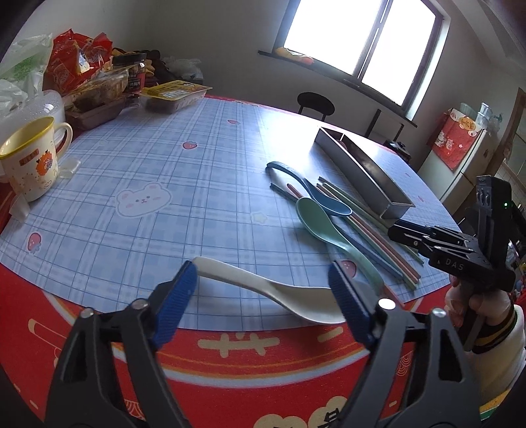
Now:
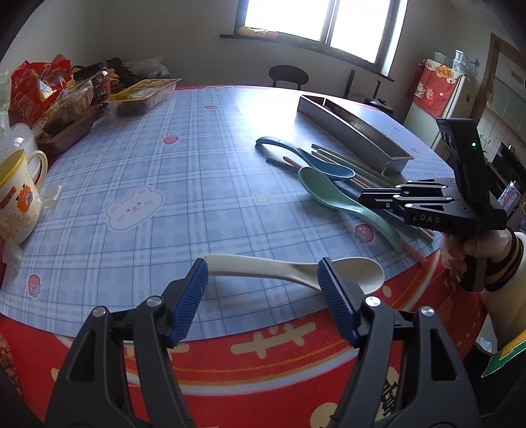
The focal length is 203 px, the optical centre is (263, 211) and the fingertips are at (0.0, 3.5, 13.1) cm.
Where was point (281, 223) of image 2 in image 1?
[271, 244]
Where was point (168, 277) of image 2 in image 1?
[159, 268]
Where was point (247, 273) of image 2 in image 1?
[228, 280]
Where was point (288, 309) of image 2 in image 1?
[257, 320]
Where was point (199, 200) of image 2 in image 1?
[202, 208]
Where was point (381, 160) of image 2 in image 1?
[382, 203]
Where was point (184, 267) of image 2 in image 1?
[175, 262]
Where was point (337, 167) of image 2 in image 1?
[337, 203]
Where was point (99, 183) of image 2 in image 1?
[116, 169]
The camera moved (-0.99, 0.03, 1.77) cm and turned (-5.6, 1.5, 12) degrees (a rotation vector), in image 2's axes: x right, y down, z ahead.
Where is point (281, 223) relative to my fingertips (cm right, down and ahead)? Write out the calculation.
Match in image 1: (271, 244)
Lens distortion: small
Without the rotation = (271, 244) rotated by (5.6, -1.5, -12) degrees = (270, 222)
Shift in x = 270 − 281 = -11 px
Pixels from centre = 270 − 263 = 7 px
Depth = (focal length × move right − pixels from centre × move ahead) ÷ shift = (203 × (-0.99) − 7 × 1.77) ÷ (-11) = (-200.97 − 12.39) ÷ (-11) = -213.36 ÷ (-11) = 19.4 cm
Right of the camera = (x − centre x) × depth ÷ focal length = (281 − 263) × 19.4 ÷ 203 = 1.7 cm
Down from the camera = (y − centre y) × depth ÷ focal length = (223 − 211) × 19.4 ÷ 203 = 1.1 cm
From the fingertips = (right, down, depth) − fingertips = (1.7, 1.1, 19.4) − (0.0, 3.5, 13.1) = (1.7, -2.4, 6.3) cm
Would closing now pinch that exact spot? no
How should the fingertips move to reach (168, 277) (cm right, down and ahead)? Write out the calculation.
Match in image 1: (159, 268)
Lens distortion: too large to triangulate
Depth ≈ 13.9 cm
Right of the camera ≈ -7.3 cm
Down from the camera ≈ 5.1 cm
From the fingertips = (right, down, depth) − fingertips = (-7.3, 5.1, 13.9) − (0.0, 3.5, 13.1) = (-7.3, 1.6, 0.8) cm
Would closing now pinch that exact spot? no
